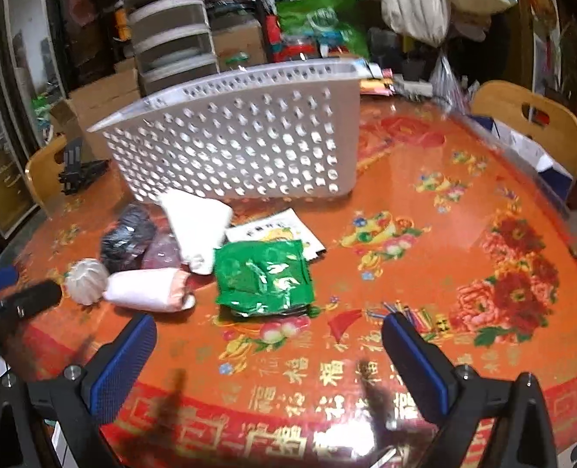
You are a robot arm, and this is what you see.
Straight-line distance, the green foil packet @ x=265, y=276 to the spot at x=181, y=349: seventy-nine millimetres.
In camera coordinates, the white cloth @ x=196, y=224 has a depth of two hundred sixteen millimetres.
The black knitted toy @ x=126, y=238 lies at roughly two hundred seven millimetres from the camera.
The segment joining the printed leaflet @ x=277, y=233 and the rolled white towel @ x=150, y=290 has a length of one hundred thirteen millimetres.
The printed leaflet @ x=277, y=233 is at a depth of two hundred twenty-five millimetres.
The distance from the camera to the white perforated basket @ x=246, y=141 comes out to two hundred nineteen millimetres.
In this image, the depth of the spot at x=213, y=238 is roughly two hundred thirteen millimetres.
